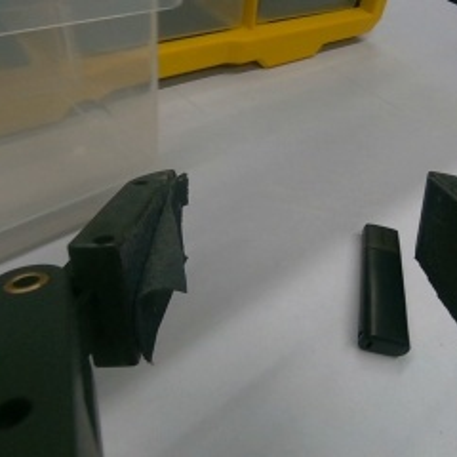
the stick grip opening ... 1.7cm
distance from camera to the stick ... 16.4cm
